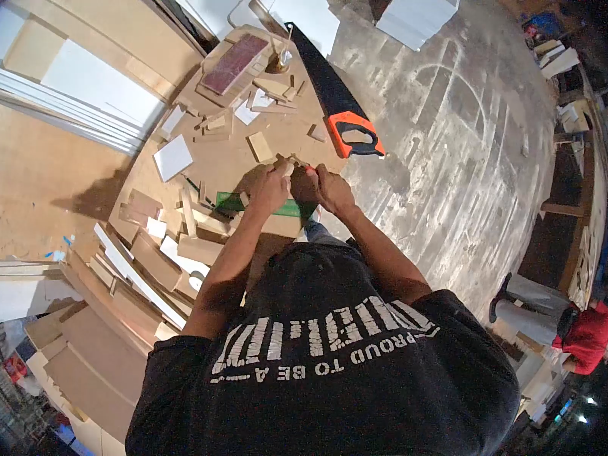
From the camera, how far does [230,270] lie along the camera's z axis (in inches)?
15.53

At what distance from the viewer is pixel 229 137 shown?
1.849 ft

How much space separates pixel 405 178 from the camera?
147.6 centimetres

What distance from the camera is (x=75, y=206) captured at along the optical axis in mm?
762

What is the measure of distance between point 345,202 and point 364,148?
0.645 ft

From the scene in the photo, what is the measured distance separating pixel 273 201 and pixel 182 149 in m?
0.287

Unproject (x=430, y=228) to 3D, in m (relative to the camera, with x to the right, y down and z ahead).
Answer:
(0.934, 0.008, 1.550)

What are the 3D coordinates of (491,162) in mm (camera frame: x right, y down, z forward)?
(1756, -582, 1590)

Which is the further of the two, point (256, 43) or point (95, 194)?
point (95, 194)

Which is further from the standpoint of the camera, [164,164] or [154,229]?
[154,229]

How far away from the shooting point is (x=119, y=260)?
56.3 cm

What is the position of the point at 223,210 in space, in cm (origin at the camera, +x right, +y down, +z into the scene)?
(-21.3, -4.6, 59.5)

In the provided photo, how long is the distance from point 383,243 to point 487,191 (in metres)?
1.869

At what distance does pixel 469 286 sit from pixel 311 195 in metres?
1.980

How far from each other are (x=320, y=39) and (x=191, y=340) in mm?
2016

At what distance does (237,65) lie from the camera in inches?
20.44

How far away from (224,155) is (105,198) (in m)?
0.890

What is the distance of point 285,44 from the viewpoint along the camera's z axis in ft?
1.765

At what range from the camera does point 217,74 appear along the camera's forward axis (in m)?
0.521

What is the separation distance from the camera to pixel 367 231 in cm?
46.6

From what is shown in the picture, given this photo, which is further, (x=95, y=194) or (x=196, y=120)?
(x=95, y=194)
